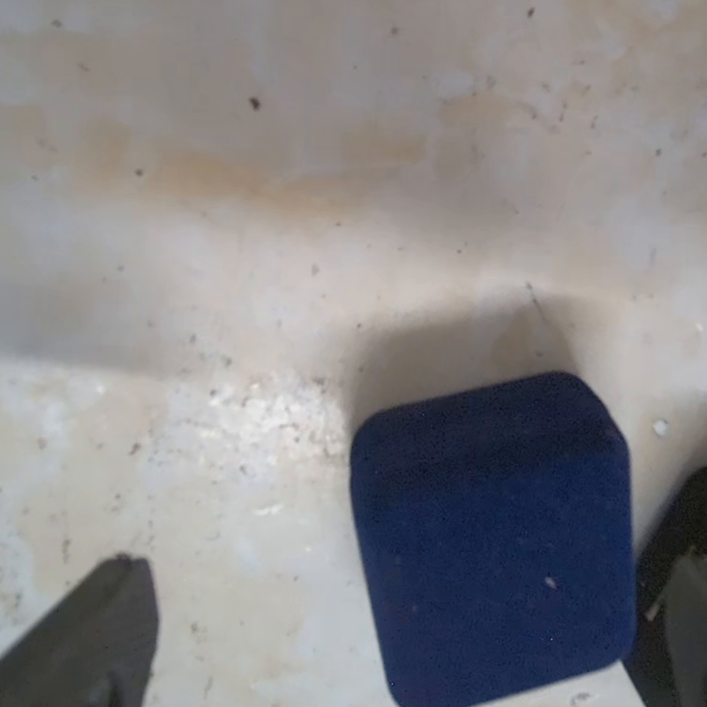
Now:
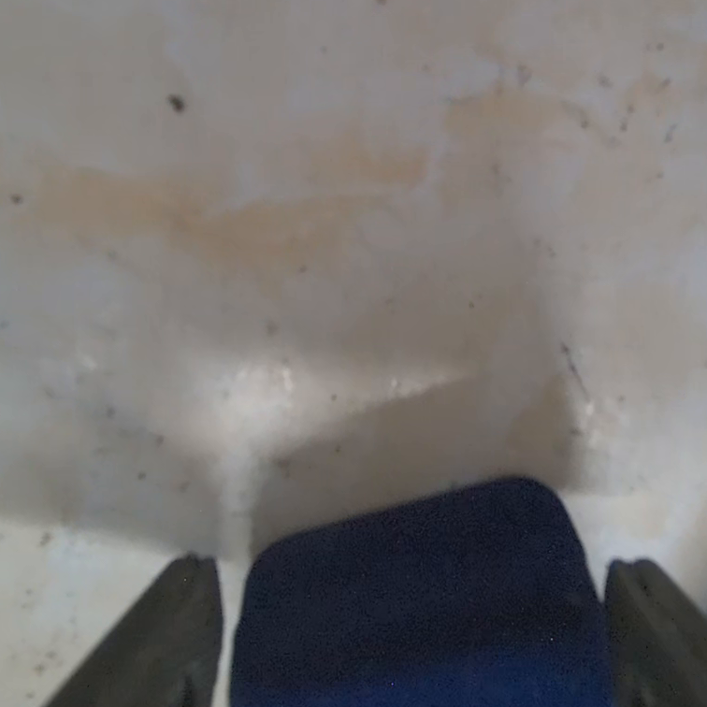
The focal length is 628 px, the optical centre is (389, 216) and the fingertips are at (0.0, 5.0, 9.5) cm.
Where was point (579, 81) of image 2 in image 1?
[528, 86]
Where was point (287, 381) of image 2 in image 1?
[325, 312]
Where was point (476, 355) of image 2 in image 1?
[464, 292]
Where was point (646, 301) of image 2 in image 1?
[586, 248]
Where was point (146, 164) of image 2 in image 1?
[231, 146]
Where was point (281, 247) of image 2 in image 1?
[323, 207]
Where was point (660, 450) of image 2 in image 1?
[605, 369]
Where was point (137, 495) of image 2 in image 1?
[209, 408]
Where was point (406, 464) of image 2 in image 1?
[412, 379]
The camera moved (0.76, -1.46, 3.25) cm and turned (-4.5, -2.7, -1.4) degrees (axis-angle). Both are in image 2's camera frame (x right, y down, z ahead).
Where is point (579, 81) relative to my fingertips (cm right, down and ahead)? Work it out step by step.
In image 1: (528, 86)
Lens distortion: small
Without the rotation = (528, 86) rotated by (4.5, 2.7, 1.4) degrees = (566, 36)
Disparity in y = 36 - 81 = -45 px
Pixels from centre = 36 - 216 = -180 px
Depth = (focal length * move down - pixels from centre * move ahead) / disparity = (628 * (-1.46) - (-180) * 3.25) / (-45) = (-916.88 - (-585)) / (-45) = -331.88 / (-45) = 7.4 cm
Right of the camera = (x - centre x) * depth / focal length = (579 - 389) * 7.4 / 628 = 2.2 cm
Down from the camera = (y - centre y) * depth / focal length = (81 - 216) * 7.4 / 628 = -1.6 cm
Offset = (right, down, depth) - fingertips = (2.2, -1.6, 7.4) - (0.0, 5.0, 9.5) = (2.2, -6.6, -2.1) cm
If I closed now, would that point be between the fingertips? no
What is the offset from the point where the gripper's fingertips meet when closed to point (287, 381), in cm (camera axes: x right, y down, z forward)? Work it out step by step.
In image 1: (325, 312)
Lens distortion: small
Without the rotation = (325, 312) rotated by (4.5, 2.7, 1.4) degrees = (354, 261)
Disparity in y = 261 - 381 = -120 px
Pixels from centre = 261 - 216 = 45 px
Depth = (focal length * move down - pixels from centre * move ahead) / disparity = (628 * (-1.46) - 45 * 3.25) / (-120) = (-916.88 - 146.25) / (-120) = -1063.13 / (-120) = 8.9 cm
Right of the camera = (x - centre x) * depth / focal length = (287 - 389) * 8.9 / 628 = -1.4 cm
Down from the camera = (y - centre y) * depth / focal length = (381 - 216) * 8.9 / 628 = 2.3 cm
Offset = (right, down, depth) - fingertips = (-1.4, 2.3, 8.9) - (0.0, 5.0, 9.5) = (-1.4, -2.7, -0.6) cm
If I closed now, would that point be between the fingertips? no
